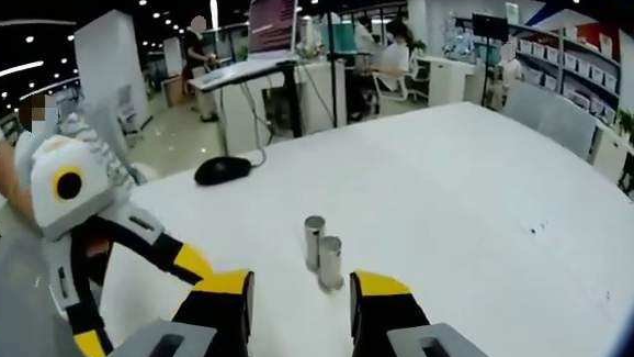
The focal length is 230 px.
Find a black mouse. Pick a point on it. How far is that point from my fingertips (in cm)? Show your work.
Where the fingertips would meet: at (301, 278), depth ≈ 12.5 cm
Black mouse: at (224, 171), depth ≈ 40.6 cm
Ahead = object depth - fingertip depth = 40.6 - 12.5 = 28.1 cm
Right of the fingertips ≈ -13.1 cm
Down from the fingertips ≈ -6.1 cm
Straight-line distance = √(ahead² + right² + down²) = √(28.1² + (-13.1)² + (-6.1)²) = 31.6 cm
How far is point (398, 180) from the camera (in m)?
0.36
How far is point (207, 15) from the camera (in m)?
4.17
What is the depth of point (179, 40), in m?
4.30
